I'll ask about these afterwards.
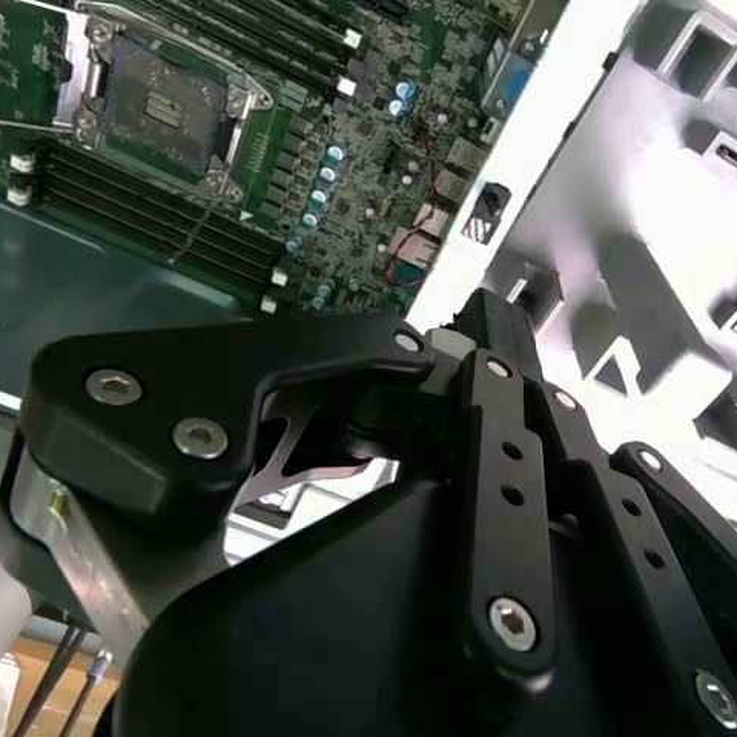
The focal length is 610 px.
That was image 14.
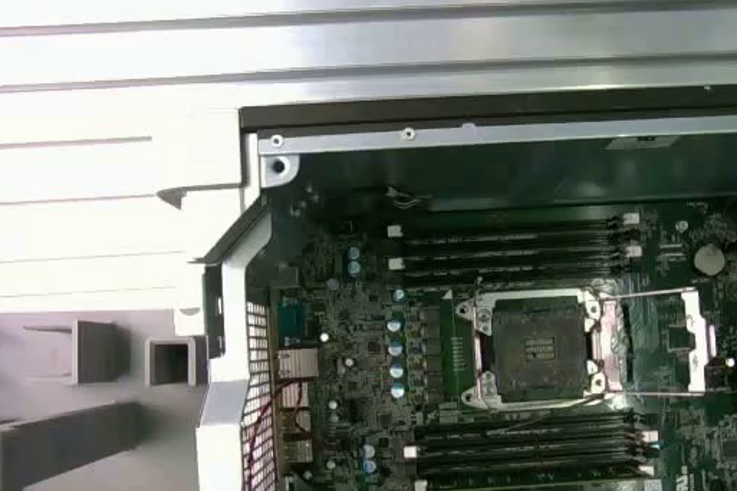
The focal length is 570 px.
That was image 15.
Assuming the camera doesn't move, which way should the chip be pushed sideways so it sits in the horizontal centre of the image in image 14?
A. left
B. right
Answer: B.
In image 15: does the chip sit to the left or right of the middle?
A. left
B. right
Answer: B.
